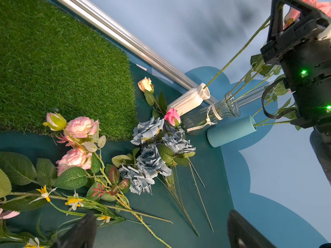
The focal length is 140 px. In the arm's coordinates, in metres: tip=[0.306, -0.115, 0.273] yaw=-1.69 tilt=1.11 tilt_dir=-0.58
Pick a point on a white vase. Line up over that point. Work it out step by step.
White vase: at (189, 99)
Where the gripper would land: (73, 209)
Error right in the image ≈ 0.233 m
Error up in the image ≈ 0.296 m
Image right, in the arm's axes = (cos(yaw), sin(yaw)) = (cos(-1.69), sin(-1.69)) = (-0.119, -0.993)
Image up, in the arm's axes = (-sin(yaw), cos(yaw)) = (0.993, -0.119)
Move = error right × image right + error up × image up = 0.233 × (-0.119, -0.993) + 0.296 × (0.993, -0.119) = (0.266, -0.267) m
Target = tip + move = (0.306, -0.115) + (0.266, -0.267) = (0.572, -0.382) m
Length of the move = √(0.266² + (-0.267)²) = 0.377 m
Lined up to begin with (within 0.02 m)? 0.377 ≥ 0.02, so no
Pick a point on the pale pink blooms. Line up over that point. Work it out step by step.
Pale pink blooms: at (81, 127)
Where the gripper would land: (73, 209)
Error right in the image ≈ -0.032 m (measured parallel to the ground, though from here the point appears right of the landing spot)
Error up in the image ≈ 0.125 m
Image right, in the arm's axes = (cos(yaw), sin(yaw)) = (cos(-1.69), sin(-1.69)) = (-0.119, -0.993)
Image up, in the arm's axes = (-sin(yaw), cos(yaw)) = (0.993, -0.119)
Move = error right × image right + error up × image up = -0.032 × (-0.119, -0.993) + 0.125 × (0.993, -0.119) = (0.128, 0.017) m
Target = tip + move = (0.306, -0.115) + (0.128, 0.017) = (0.434, -0.098) m
Length of the move = √(0.128² + 0.017²) = 0.129 m
Lined up to begin with (within 0.02 m)? 0.129 ≥ 0.02, so no
